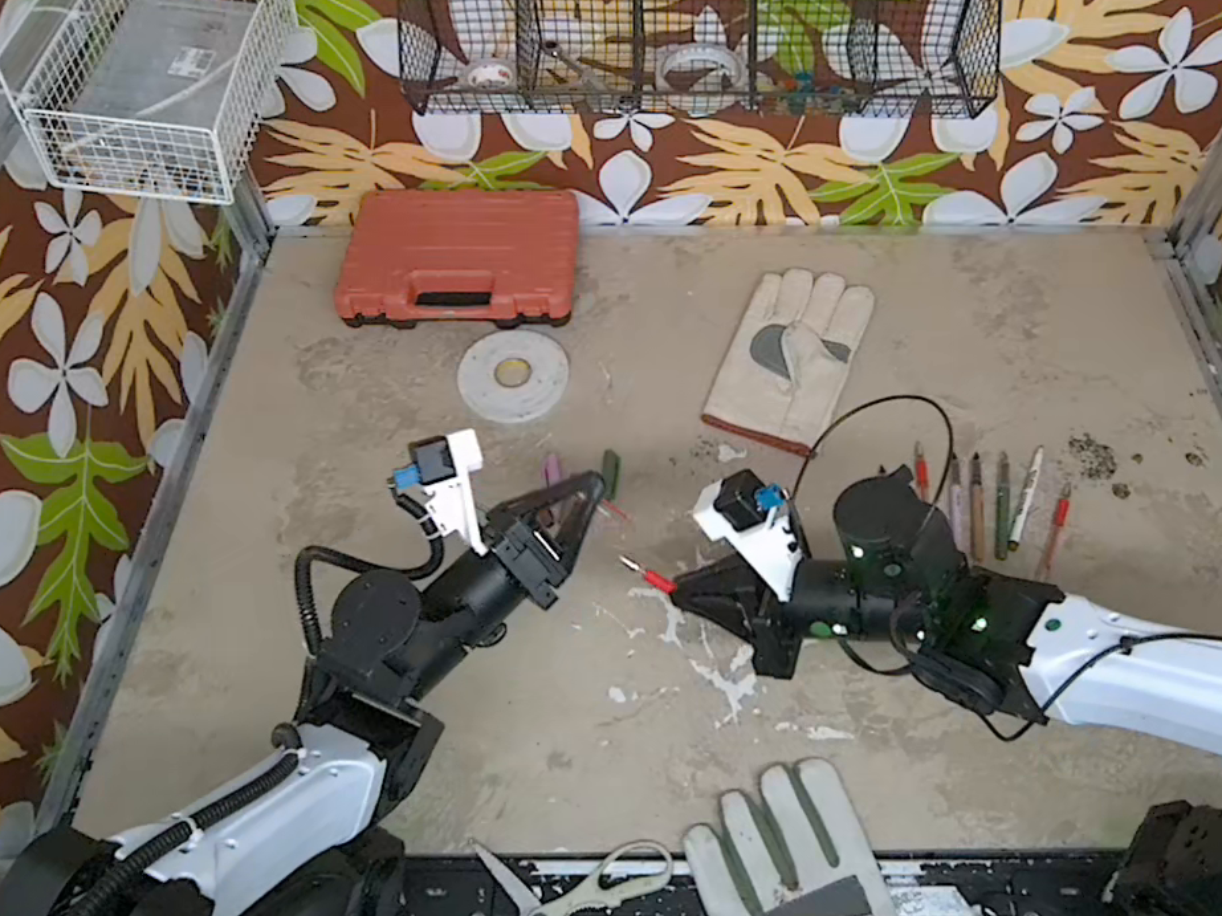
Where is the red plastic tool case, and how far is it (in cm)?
(505, 257), 116.1 cm
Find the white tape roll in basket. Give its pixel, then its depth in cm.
(708, 72), 109.2 cm
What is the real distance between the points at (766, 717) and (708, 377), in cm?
37.1
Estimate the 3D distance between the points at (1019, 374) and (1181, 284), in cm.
29.2
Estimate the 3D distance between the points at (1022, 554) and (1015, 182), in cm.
48.6
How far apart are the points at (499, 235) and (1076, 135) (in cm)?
70.3
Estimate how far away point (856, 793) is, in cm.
82.0
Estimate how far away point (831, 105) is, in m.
0.951
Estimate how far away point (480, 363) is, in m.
1.087
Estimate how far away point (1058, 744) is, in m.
0.845
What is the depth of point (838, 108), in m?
0.948
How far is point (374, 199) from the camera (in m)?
1.198
